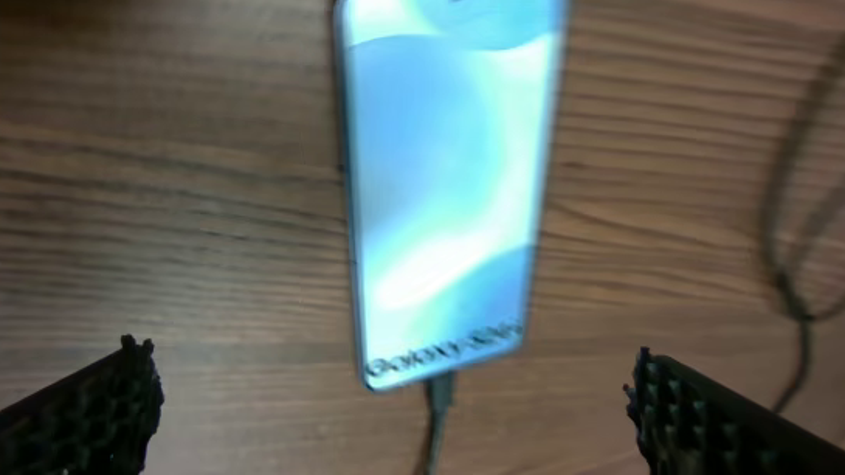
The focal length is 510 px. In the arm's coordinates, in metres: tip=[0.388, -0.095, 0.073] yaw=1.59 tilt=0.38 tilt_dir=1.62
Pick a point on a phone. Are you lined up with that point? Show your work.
Phone: at (451, 34)
Where the gripper would land: (301, 193)
Error right in the image ≈ 0.048 m
Error up in the image ≈ 0.050 m
Image right, in the arm's axes = (cos(yaw), sin(yaw)) = (cos(1.59), sin(1.59)) = (-0.019, 1.000)
Image up, in the arm's axes = (-sin(yaw), cos(yaw)) = (-1.000, -0.019)
Move = error right × image right + error up × image up = 0.048 × (-0.019, 1.000) + 0.050 × (-1.000, -0.019) = (-0.051, 0.047) m
Goal = tip + move = (0.388, -0.095) + (-0.051, 0.047) = (0.337, -0.048) m
Length of the move = √((-0.051)² + 0.047²) = 0.069 m
Lined up (within 0.02 m)? 0.069 ≥ 0.02, so no
